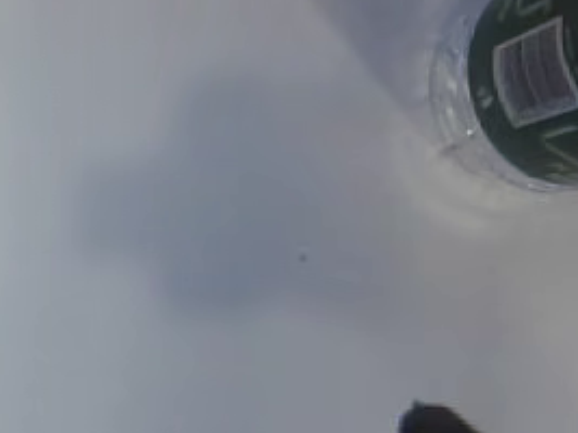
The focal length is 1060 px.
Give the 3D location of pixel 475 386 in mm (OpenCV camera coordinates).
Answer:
(51, 47, 306)

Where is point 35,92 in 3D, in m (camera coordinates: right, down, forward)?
(-0.066, -0.032, 0.270)

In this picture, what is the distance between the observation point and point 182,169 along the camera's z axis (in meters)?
0.28

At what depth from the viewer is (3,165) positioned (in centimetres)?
26.6

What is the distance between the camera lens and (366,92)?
301 mm

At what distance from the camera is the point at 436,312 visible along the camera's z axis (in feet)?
1.00

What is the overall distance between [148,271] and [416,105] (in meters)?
0.09

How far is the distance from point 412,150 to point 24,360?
0.399 feet

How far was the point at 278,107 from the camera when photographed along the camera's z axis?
11.51 inches

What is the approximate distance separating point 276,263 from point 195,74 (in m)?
0.06

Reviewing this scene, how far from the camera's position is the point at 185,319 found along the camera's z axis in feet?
0.92

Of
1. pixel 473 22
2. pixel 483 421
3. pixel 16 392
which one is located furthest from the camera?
pixel 483 421

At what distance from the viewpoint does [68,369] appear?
269 mm

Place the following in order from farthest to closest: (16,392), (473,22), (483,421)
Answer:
(483,421)
(473,22)
(16,392)

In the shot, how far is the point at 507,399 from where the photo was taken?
0.31m

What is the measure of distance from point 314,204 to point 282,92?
32mm

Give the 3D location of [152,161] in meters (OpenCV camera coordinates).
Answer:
(-0.036, -0.015, 0.280)

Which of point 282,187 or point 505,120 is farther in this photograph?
point 282,187

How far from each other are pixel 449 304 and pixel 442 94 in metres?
0.06

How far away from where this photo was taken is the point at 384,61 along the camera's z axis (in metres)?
0.30

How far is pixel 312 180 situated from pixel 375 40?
0.145ft

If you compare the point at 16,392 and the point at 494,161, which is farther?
the point at 494,161
